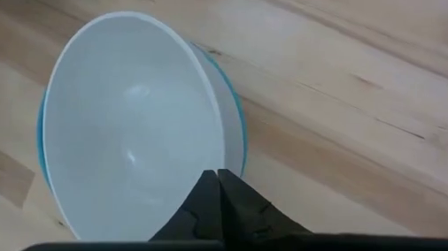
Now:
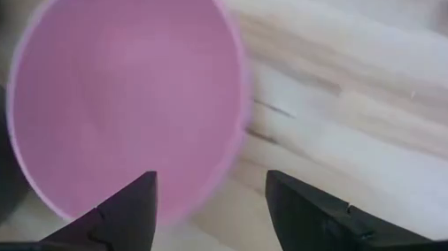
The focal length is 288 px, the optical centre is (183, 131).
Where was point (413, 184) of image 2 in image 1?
out of view
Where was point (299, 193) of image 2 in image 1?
on the gripper
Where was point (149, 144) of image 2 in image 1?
out of view
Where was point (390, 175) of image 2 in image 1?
out of view
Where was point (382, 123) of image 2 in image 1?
out of view
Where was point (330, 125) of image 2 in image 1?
out of view
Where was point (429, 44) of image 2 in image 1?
out of view
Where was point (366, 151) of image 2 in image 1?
out of view
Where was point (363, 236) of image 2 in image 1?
on the gripper
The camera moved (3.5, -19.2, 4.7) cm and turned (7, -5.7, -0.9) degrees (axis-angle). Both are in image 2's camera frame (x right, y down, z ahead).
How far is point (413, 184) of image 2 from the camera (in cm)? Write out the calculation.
Same point in image 1: out of view, so can't triangulate
Estimated depth ≈ 16.4 cm
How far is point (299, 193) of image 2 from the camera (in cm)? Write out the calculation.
Same point in image 1: it moves with the camera, so can't triangulate
Estimated depth ≈ 8.2 cm
